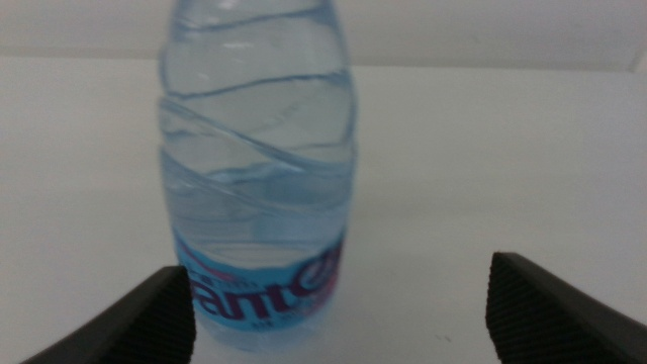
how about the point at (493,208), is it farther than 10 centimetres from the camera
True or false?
true
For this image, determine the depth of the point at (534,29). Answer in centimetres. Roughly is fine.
48 centimetres
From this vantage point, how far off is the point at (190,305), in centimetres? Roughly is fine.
12 centimetres
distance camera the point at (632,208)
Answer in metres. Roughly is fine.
0.31 metres
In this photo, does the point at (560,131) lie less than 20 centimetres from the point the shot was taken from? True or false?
false
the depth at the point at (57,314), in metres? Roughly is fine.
0.19 metres
